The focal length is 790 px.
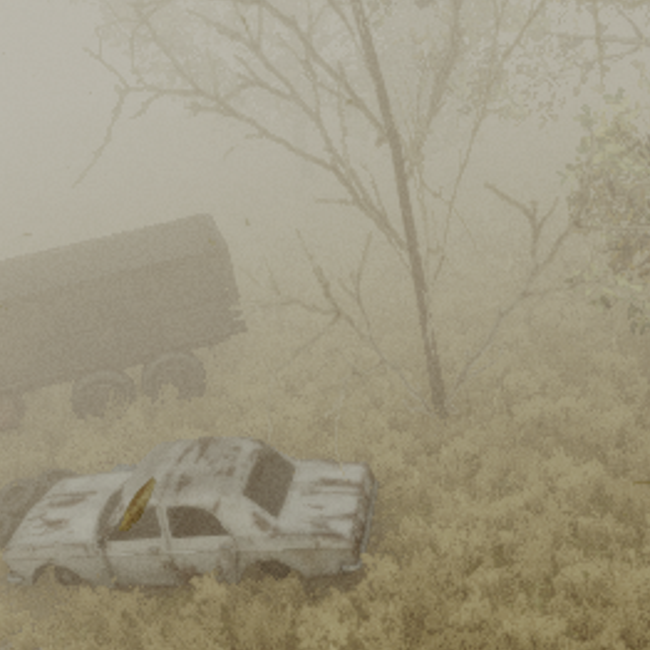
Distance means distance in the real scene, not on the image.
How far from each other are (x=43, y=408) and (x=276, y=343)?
4.36m

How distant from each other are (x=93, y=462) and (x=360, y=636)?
5698 mm

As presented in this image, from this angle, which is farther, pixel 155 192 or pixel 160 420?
pixel 155 192

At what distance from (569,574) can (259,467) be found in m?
4.04

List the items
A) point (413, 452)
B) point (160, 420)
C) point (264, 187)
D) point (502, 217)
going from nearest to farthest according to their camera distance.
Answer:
point (413, 452)
point (160, 420)
point (502, 217)
point (264, 187)

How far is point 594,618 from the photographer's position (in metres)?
7.22

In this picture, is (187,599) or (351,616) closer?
(351,616)

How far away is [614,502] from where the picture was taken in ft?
29.5

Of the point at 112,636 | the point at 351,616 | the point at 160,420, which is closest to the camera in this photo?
the point at 351,616

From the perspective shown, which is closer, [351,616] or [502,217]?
[351,616]

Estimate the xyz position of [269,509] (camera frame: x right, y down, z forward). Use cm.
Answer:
(-63, 213, 882)

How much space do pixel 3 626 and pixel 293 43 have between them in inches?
844

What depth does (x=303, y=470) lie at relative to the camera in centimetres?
952

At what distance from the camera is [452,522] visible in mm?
8993

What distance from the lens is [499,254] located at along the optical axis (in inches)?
630

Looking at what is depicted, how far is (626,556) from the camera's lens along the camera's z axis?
26.6ft

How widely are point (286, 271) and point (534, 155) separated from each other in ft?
36.1

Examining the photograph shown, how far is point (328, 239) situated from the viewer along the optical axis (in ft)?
68.1

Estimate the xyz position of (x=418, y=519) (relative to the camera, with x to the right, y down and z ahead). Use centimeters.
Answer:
(114, 243, 952)

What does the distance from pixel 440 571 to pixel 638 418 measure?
4590 mm

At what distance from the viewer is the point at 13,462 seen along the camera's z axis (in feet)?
40.7
